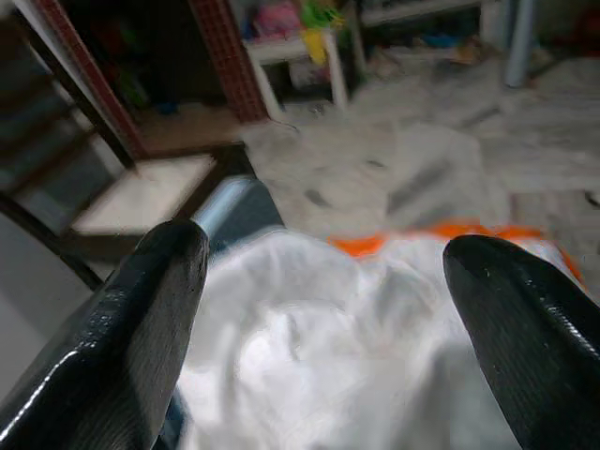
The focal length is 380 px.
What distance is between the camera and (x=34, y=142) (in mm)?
880

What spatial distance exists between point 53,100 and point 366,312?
3.388 feet

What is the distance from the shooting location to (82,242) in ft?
2.651

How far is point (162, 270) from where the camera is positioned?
0.235 feet

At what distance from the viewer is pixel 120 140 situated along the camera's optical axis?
1105 mm

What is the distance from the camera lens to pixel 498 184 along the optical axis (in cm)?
115.5

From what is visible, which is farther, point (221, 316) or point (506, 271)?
point (221, 316)

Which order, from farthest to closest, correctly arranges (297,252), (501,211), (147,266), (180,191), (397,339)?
(501,211), (180,191), (297,252), (397,339), (147,266)

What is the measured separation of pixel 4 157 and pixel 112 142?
0.246 metres

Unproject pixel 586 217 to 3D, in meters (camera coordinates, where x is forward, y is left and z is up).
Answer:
(0.980, -0.748, 0.019)

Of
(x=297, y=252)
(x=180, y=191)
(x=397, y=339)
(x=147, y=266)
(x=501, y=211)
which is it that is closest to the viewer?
(x=147, y=266)

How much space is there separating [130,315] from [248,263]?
0.568 ft

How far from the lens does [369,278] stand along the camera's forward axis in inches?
8.97

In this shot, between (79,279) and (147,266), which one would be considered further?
(79,279)

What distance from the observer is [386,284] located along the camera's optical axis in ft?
0.731

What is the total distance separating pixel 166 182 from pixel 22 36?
471mm

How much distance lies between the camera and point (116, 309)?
60 millimetres

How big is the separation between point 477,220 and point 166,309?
3.684ft

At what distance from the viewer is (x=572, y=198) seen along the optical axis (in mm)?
1041

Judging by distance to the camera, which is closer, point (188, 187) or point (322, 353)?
point (322, 353)

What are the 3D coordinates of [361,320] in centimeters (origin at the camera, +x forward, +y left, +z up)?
(21.0, -3.3, -5.3)

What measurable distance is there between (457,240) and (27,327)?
1.068 meters

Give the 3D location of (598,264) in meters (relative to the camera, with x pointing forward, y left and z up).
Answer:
(0.871, -0.694, -0.095)
